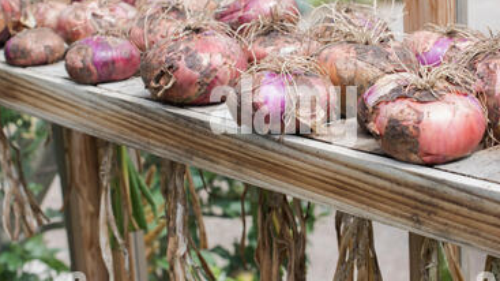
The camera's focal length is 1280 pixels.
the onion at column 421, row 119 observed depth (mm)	936
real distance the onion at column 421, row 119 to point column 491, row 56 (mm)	98
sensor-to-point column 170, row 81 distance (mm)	1094
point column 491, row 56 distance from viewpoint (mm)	995
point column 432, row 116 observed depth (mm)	936
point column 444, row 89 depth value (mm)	959
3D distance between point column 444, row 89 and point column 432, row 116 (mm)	33
